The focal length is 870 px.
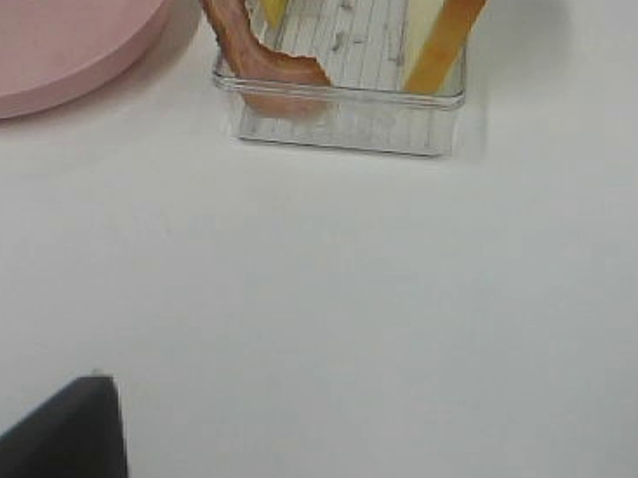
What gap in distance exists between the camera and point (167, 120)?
0.490 meters

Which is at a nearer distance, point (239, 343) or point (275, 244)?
point (239, 343)

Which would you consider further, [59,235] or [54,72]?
[54,72]

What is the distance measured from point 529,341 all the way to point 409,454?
0.256 feet

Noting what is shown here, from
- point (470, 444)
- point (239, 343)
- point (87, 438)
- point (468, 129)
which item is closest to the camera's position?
point (87, 438)

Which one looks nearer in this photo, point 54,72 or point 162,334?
point 162,334

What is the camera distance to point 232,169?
0.466 m

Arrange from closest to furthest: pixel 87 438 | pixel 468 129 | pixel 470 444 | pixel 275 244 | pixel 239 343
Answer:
pixel 87 438 → pixel 470 444 → pixel 239 343 → pixel 275 244 → pixel 468 129

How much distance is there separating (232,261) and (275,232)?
2.7 centimetres

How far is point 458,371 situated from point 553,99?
0.613 ft

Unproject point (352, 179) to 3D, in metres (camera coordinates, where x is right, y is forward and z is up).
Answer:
(0.017, 0.458, 0.031)

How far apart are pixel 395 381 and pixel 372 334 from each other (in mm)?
26

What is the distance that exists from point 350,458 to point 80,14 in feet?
1.068

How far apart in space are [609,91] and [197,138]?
0.778 ft

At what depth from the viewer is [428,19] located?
0.462 m

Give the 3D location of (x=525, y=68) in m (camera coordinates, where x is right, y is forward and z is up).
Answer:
(0.123, 0.506, 0.101)

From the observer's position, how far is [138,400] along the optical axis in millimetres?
385

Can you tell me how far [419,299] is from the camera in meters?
0.410

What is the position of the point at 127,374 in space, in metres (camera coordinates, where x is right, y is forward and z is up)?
(-0.083, 0.394, -0.059)

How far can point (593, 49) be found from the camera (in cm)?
51.4

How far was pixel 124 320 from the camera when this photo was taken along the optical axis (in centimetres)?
41.1

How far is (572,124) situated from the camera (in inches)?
18.78

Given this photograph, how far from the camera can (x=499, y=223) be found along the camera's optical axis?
43.6 cm
